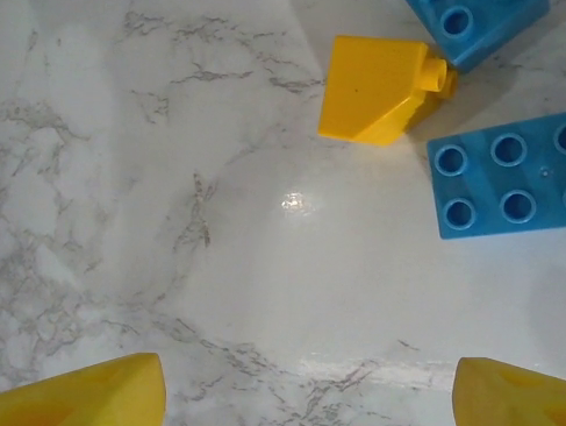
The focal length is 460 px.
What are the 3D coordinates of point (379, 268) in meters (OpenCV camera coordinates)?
(0.036, 0.021, 0.171)

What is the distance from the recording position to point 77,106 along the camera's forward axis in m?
0.259

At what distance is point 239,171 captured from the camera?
20.2cm

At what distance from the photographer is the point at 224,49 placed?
202mm

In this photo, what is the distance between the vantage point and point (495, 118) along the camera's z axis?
0.145 m

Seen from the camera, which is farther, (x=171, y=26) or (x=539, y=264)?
(x=171, y=26)

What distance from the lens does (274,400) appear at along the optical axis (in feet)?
0.660

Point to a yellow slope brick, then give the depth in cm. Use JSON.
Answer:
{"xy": [375, 93], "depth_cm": 13.4}

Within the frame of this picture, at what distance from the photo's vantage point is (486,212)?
5.11 inches

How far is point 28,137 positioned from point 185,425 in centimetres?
19.4

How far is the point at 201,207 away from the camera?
8.49 inches

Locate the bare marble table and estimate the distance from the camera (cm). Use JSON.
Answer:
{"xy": [169, 212], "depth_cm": 22.7}

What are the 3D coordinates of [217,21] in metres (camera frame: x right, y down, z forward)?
(-0.029, -0.085, 0.203)

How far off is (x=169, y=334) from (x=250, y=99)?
0.123 m

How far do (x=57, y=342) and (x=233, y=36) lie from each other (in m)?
0.211

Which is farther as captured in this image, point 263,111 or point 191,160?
point 191,160

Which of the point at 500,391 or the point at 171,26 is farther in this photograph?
the point at 171,26

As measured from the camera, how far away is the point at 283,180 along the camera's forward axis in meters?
0.191

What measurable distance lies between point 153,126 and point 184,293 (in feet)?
0.274
